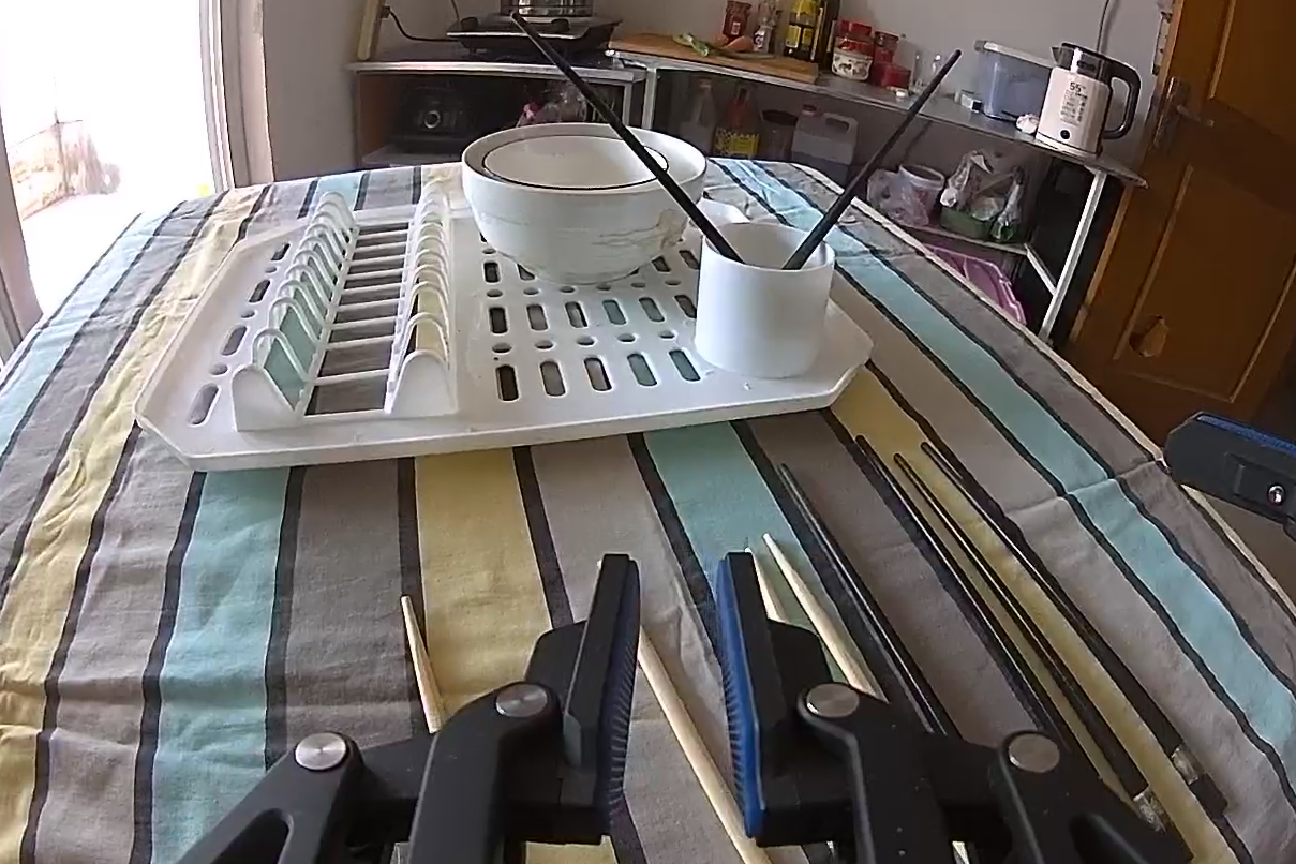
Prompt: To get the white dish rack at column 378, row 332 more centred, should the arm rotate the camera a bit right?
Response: no

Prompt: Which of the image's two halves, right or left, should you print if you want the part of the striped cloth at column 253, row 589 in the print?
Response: left

